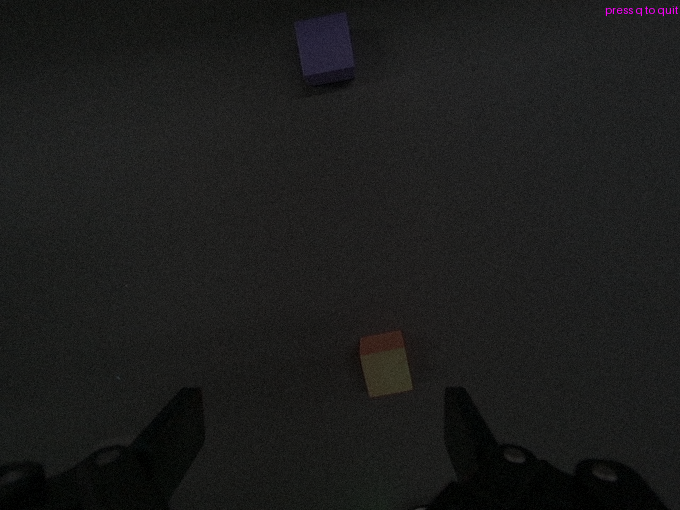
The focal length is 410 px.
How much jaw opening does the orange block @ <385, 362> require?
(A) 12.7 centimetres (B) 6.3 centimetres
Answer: (B)
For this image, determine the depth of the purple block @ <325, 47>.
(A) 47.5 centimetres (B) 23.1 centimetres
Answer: (A)
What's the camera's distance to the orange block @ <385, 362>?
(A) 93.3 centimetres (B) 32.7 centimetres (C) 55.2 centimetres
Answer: (C)
